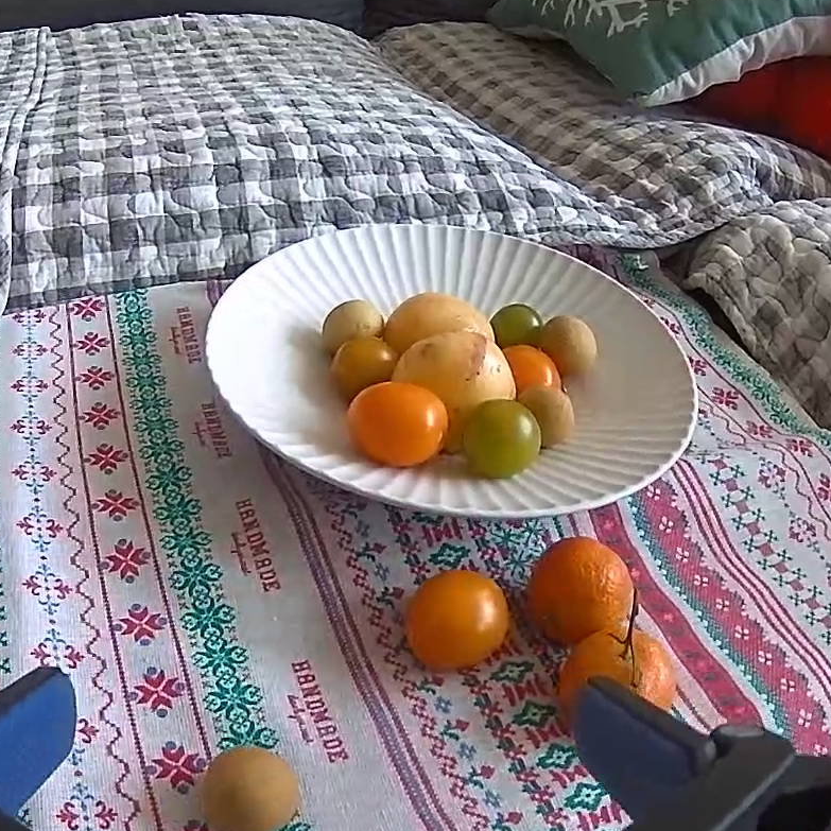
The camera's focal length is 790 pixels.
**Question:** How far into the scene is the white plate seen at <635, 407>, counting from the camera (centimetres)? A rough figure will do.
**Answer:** The estimated depth of the white plate seen at <635, 407> from the camera is 32 cm.

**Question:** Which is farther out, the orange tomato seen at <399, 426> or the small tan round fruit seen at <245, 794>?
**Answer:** In terms of distance to the camera, between the orange tomato seen at <399, 426> and the small tan round fruit seen at <245, 794> the larger belongs to the orange tomato.

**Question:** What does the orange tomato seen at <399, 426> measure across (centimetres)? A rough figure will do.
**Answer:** Side to side, the width of the orange tomato seen at <399, 426> is about 4 cm.

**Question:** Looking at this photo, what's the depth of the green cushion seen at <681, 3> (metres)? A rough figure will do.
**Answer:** The z-distance from the camera to the green cushion seen at <681, 3> is 0.47 m.

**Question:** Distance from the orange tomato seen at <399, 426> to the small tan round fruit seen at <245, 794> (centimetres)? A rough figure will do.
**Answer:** From the small tan round fruit seen at <245, 794> to the orange tomato seen at <399, 426> it is 14 cm.

